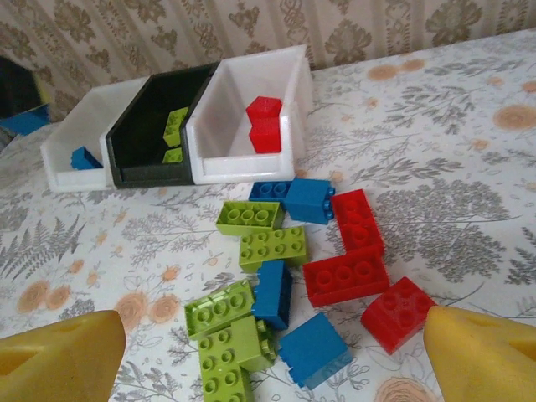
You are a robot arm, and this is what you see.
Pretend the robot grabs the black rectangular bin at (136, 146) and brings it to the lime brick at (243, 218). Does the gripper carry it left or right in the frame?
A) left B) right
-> B
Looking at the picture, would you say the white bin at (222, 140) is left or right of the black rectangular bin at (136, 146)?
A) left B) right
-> B
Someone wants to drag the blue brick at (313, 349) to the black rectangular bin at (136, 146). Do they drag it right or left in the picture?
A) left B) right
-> A
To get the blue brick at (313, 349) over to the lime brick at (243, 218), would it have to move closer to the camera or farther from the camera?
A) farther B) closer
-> A
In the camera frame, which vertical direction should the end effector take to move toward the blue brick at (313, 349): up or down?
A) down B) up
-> A
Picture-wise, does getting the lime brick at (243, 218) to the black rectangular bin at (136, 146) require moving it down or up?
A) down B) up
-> B
